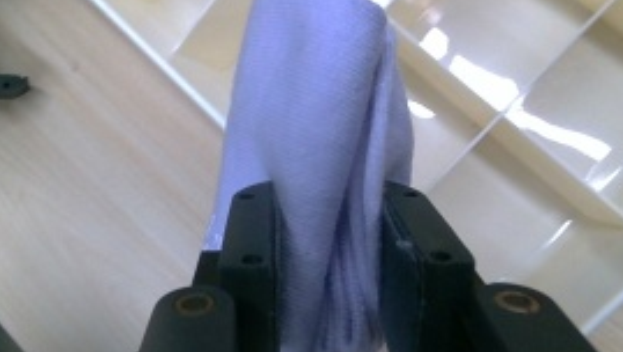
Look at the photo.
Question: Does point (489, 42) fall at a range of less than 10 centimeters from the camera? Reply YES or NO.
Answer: NO

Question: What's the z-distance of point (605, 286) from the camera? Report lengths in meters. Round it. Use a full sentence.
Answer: The range from the camera to point (605, 286) is 0.15 meters.

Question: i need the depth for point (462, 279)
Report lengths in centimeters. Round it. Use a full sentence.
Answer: From where the picture was taken, point (462, 279) is about 8 centimeters away.

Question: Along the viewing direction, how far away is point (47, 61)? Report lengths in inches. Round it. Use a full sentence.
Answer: Relative to the camera, point (47, 61) sits at a depth of 11 inches.

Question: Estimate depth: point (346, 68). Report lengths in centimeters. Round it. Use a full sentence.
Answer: From the viewpoint of this photo, point (346, 68) is 9 centimeters away.

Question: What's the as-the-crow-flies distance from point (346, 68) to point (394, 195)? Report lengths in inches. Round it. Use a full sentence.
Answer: The actual distance between point (346, 68) and point (394, 195) is close to 1 inch.

